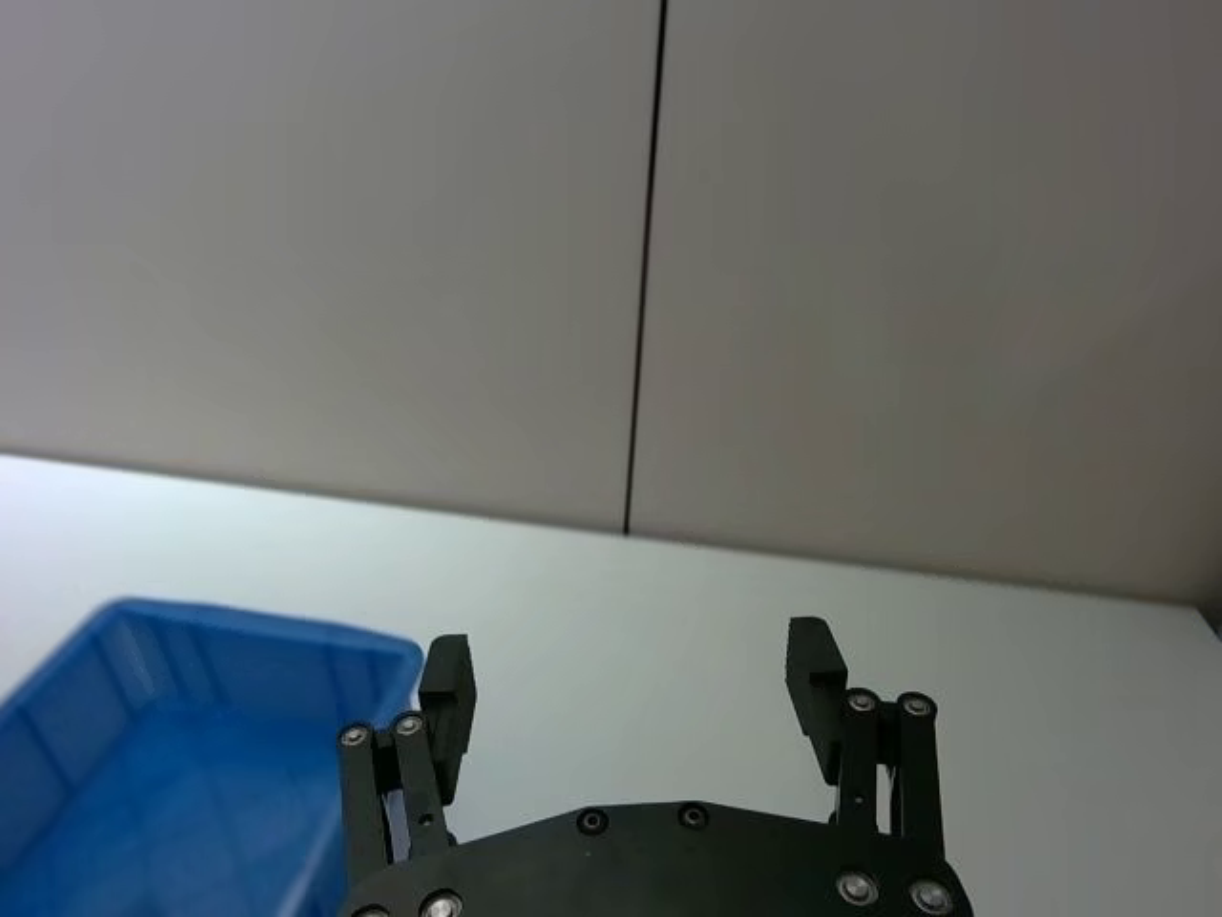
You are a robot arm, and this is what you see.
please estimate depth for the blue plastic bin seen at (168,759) 399 mm.
